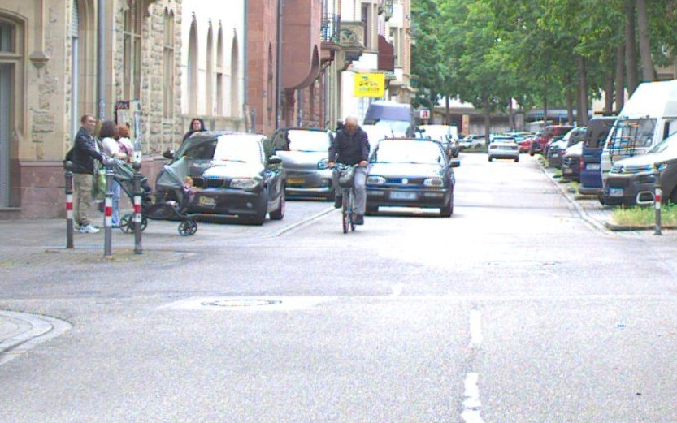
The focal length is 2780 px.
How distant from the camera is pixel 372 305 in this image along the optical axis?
22539 millimetres

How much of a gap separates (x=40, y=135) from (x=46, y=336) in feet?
74.2

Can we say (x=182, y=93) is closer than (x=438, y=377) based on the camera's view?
No

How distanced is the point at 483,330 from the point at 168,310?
12.3ft

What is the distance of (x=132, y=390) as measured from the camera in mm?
16110

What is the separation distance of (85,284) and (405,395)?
11.2m

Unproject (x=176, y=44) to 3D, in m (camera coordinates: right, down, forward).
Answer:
(-3.12, -3.20, 53.66)

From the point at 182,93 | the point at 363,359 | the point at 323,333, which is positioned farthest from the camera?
the point at 182,93

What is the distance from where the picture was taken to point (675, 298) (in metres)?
23.0

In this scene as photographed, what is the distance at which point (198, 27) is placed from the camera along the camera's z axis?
56841 millimetres

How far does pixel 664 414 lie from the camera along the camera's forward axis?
14.2 m

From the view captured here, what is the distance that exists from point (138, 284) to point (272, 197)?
1753cm

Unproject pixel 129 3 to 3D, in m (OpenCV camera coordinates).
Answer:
(-3.47, -3.44, 46.32)

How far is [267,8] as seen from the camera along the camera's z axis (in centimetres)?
7120

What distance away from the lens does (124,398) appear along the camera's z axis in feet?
51.1

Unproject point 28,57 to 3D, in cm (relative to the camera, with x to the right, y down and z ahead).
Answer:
(-473, -233, 4252)

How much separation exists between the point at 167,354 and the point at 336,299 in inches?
205

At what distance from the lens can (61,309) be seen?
23261mm

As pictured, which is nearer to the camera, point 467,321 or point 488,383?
point 488,383

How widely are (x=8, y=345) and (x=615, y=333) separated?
13.8 feet

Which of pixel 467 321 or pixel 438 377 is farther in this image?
pixel 467 321

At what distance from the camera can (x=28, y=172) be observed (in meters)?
42.9

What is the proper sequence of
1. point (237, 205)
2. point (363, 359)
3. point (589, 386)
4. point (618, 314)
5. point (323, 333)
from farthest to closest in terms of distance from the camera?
point (237, 205)
point (618, 314)
point (323, 333)
point (363, 359)
point (589, 386)
